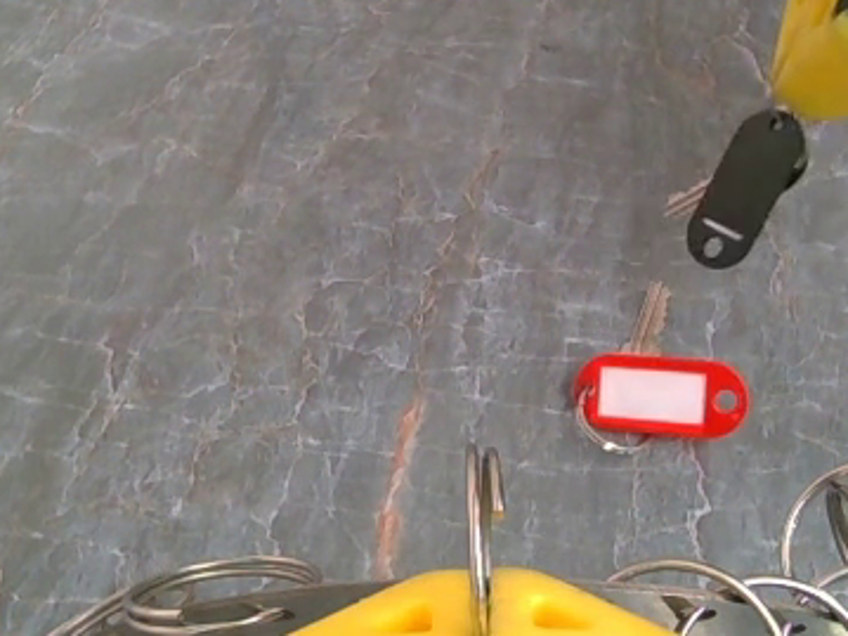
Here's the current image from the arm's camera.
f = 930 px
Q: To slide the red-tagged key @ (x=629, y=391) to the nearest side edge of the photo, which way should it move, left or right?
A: right
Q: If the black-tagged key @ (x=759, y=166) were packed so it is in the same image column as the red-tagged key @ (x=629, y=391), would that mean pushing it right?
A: no
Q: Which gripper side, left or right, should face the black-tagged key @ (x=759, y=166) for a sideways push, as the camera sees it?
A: right
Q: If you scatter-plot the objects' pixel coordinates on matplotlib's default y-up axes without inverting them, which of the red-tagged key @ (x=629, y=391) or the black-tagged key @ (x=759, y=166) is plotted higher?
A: the red-tagged key
